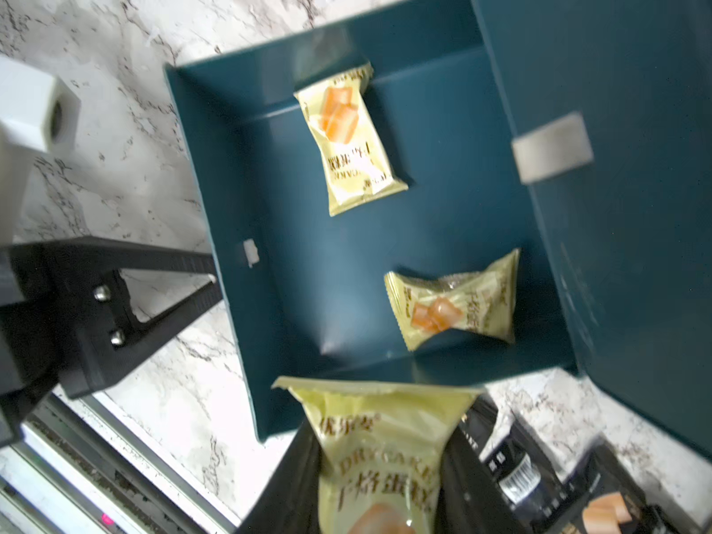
The scene depth at the surface at (x=479, y=97) is 19.9 cm.
The surface at (x=196, y=324) is at a depth of 22.2 cm.
The actual distance between the surface at (x=196, y=324) and the surface at (x=19, y=35) is close to 22.8 cm.
Looking through the camera, the surface at (x=332, y=90) is about 18.2 cm away.
The camera is separated from the surface at (x=79, y=34) by 22.1 cm.
Weighing the surface at (x=19, y=35) against the surface at (x=40, y=139) for camera distance, the nearer is the surface at (x=40, y=139).
The scene depth at the surface at (x=627, y=296) is 9.2 cm.
